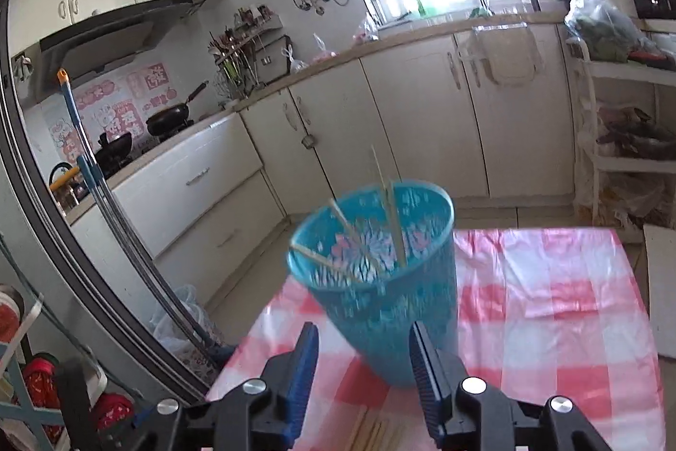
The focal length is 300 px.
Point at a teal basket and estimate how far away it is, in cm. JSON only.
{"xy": [374, 313], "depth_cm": 18.8}
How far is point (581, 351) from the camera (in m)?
0.22
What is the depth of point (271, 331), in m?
0.40
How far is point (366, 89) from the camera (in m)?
1.03
